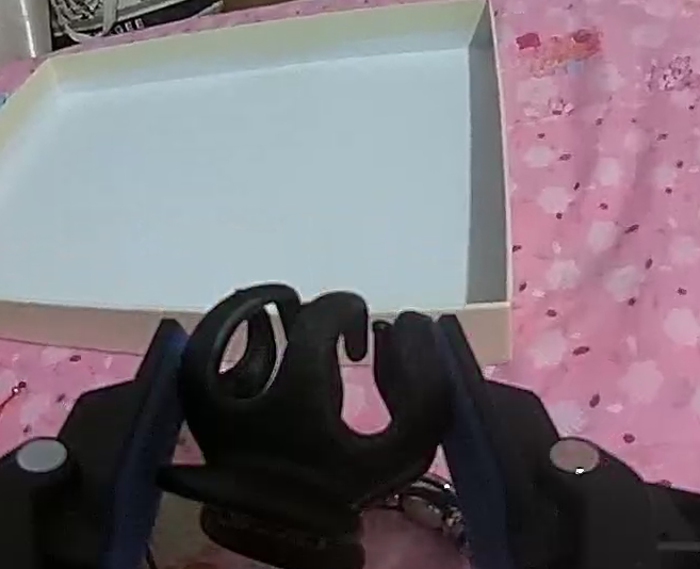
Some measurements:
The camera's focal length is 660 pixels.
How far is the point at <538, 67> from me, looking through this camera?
357 millimeters
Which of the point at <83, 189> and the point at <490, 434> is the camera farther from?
the point at <83, 189>
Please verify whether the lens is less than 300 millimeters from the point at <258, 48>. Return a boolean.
false
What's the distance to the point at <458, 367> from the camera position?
101 millimeters
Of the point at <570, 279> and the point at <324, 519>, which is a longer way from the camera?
the point at <570, 279>
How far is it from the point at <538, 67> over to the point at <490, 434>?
322 millimeters
